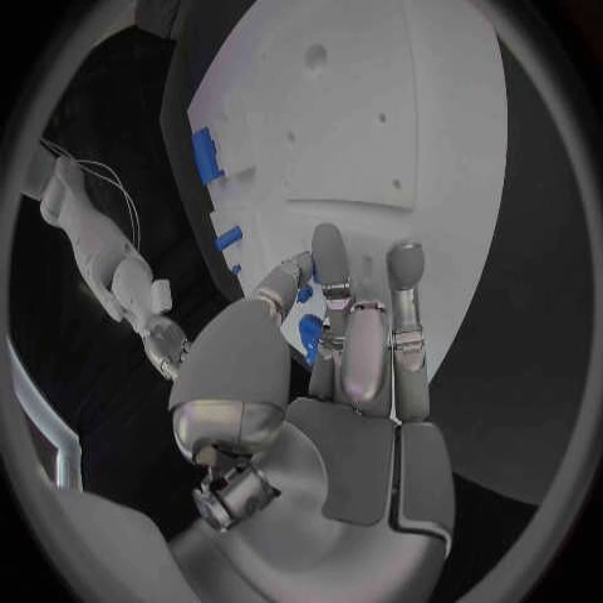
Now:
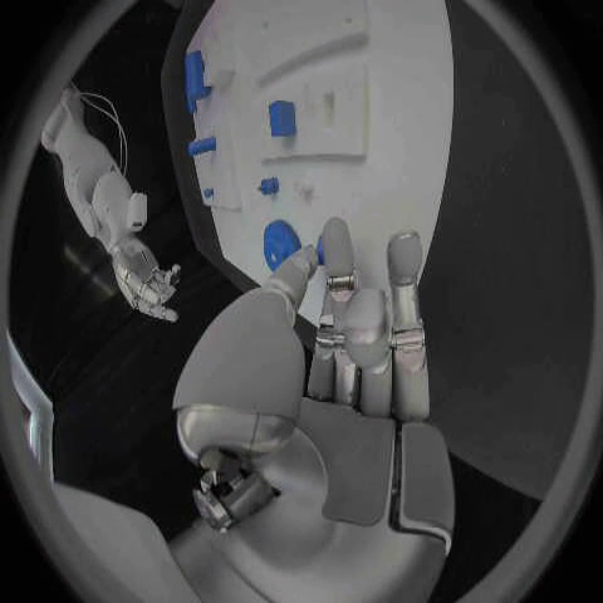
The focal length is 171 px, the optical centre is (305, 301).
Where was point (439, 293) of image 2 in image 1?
[443, 388]
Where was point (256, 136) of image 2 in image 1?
[288, 244]
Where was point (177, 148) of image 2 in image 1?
[189, 201]
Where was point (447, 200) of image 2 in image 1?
[456, 344]
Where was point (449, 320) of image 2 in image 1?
[450, 402]
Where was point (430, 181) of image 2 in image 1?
[445, 333]
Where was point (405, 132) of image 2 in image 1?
[432, 298]
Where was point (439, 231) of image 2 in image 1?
[447, 358]
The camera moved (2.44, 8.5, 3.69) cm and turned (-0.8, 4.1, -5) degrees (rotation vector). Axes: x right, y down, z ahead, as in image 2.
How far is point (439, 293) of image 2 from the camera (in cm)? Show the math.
Same point in image 1: (443, 388)
Lens distortion: too large to triangulate
Depth by eye ≈ 10.4 cm
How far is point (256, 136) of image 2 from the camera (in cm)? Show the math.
Same point in image 1: (288, 244)
Lens distortion: too large to triangulate
Depth by eye ≈ 14.6 cm
